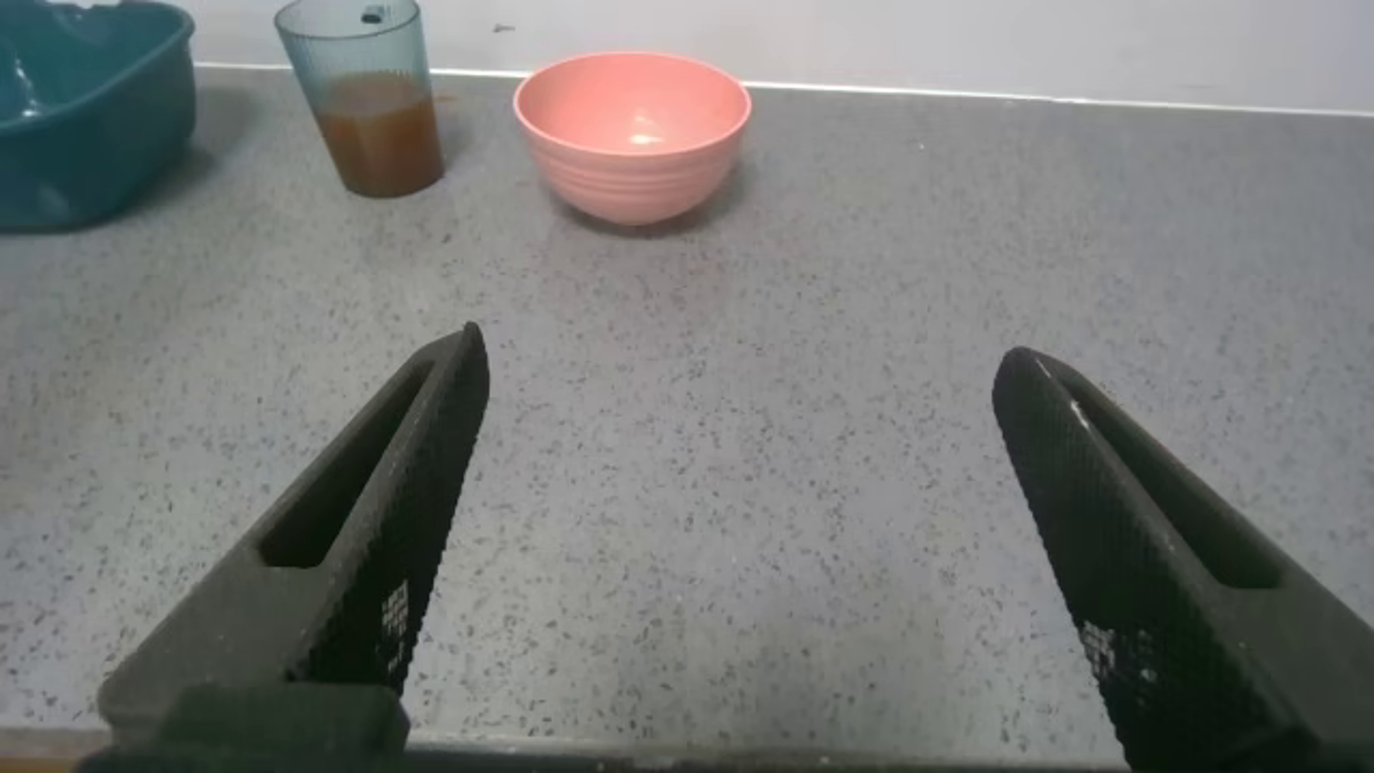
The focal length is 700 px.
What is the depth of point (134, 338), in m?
0.38
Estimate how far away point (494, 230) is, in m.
0.46
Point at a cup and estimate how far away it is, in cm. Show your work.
Pixel: (361, 97)
Endpoints: (308, 104), (429, 85)
Apparent span = √((429 - 308)² + (104 - 85)²) = 122 px
Physical span ≈ 7.4 cm
Distance = focal length · physical span / apparent span = 700 · 7.4 / 122 = 42.5 cm
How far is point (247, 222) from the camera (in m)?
0.46
